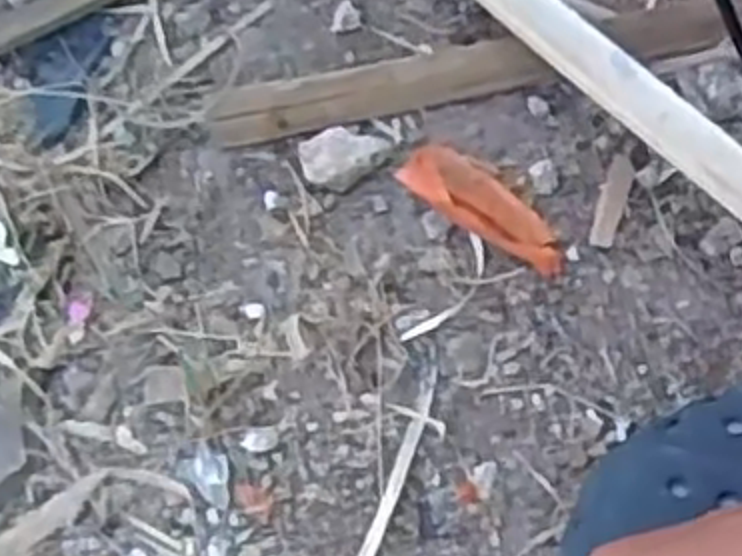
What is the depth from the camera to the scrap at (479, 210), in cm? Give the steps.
Edge pixels: (411, 153), (564, 264)
Real size across the line of sight ≈ 8.1 cm
Size in the image = √((564 - 411)² + (264 - 153)²) = 189 px
Focal length ≈ 1250 px
Depth = focal length × real size / size in the image = 1250 × 8.1 / 189 = 53.6 cm
